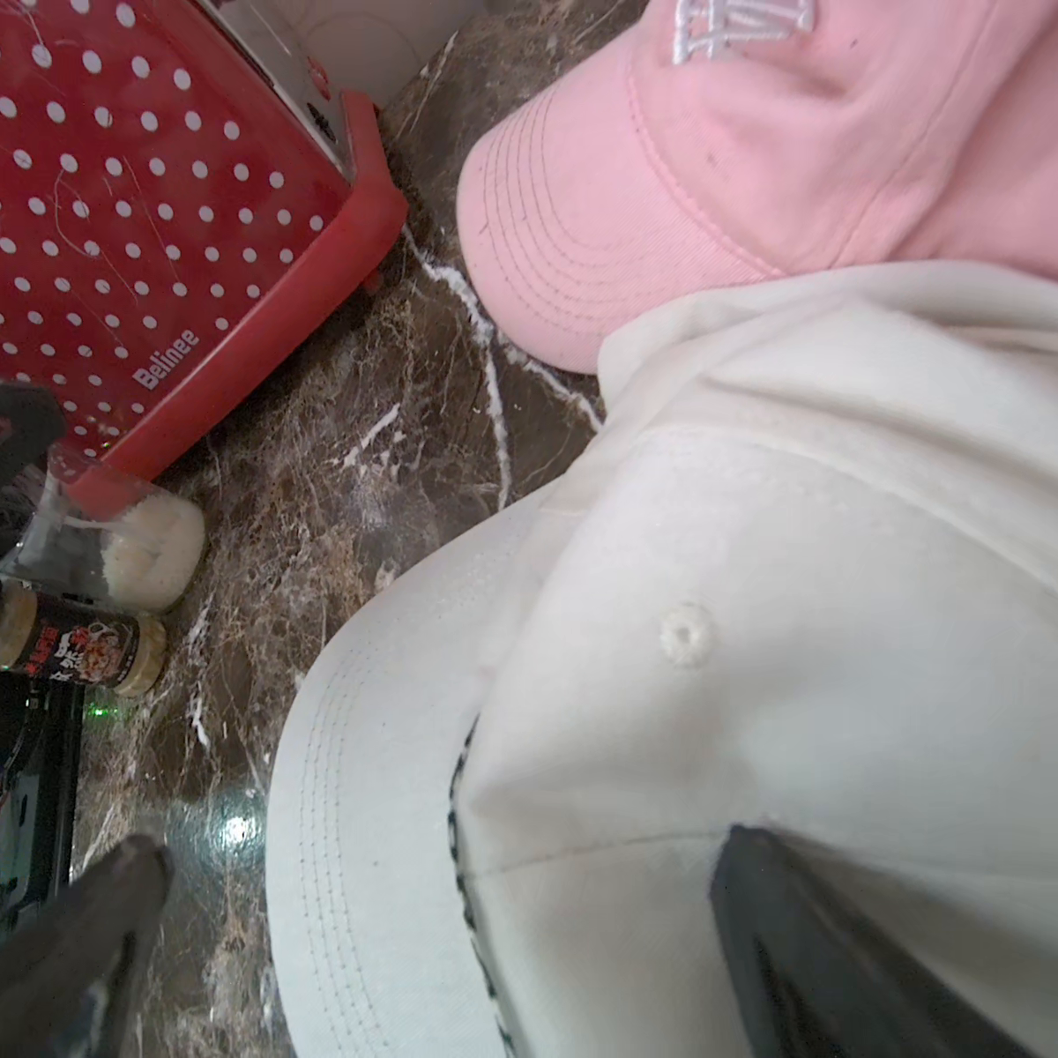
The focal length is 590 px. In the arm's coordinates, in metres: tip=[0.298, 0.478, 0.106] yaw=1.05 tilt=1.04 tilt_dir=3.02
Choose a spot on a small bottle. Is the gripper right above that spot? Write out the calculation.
Small bottle: at (16, 629)
Where the gripper would land: (627, 855)
Gap right in the image: about -0.247 m
Gap up in the image: about 0.079 m
Image right, in the arm's axes = (cos(yaw), sin(yaw)) = (cos(1.05), sin(1.05)) = (0.498, 0.867)
Image up, in the arm's axes = (-sin(yaw), cos(yaw)) = (-0.867, 0.498)
Move = gap right * image right + gap up * image up = -0.247 * (0.498, 0.867) + 0.079 * (-0.867, 0.498) = (-0.191, -0.175) m
Target = tip + move = (0.298, 0.478) + (-0.191, -0.175) = (0.107, 0.303) m
Distance to move = sqrt((-0.191)^2 + (-0.175)^2) = 0.259 m
Lined up (within 0.02 m)? 0.259 >= 0.02, so no
